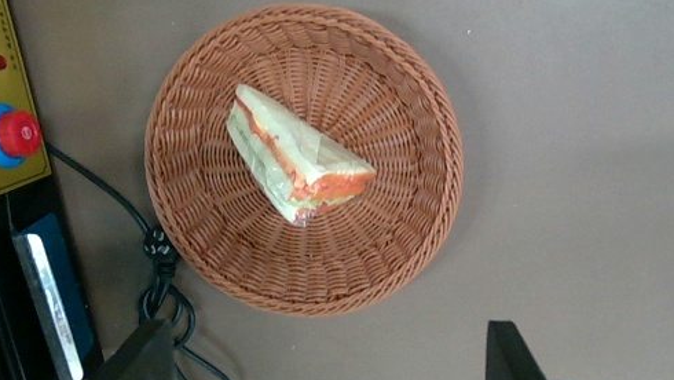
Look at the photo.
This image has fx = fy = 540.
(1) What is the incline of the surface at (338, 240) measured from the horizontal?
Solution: roughly 3 degrees
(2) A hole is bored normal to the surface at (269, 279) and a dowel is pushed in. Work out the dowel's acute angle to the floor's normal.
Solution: roughly 56 degrees
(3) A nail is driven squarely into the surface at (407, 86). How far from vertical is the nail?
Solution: roughly 61 degrees
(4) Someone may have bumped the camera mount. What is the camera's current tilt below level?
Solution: roughly 73 degrees
